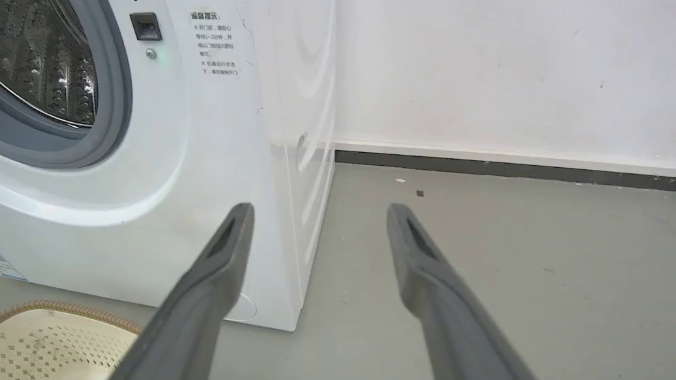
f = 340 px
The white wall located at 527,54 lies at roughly 27.8 inches from the camera.
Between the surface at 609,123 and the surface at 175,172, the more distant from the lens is the surface at 609,123.
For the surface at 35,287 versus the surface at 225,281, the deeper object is the surface at 35,287.
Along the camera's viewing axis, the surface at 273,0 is 11.1 inches out.
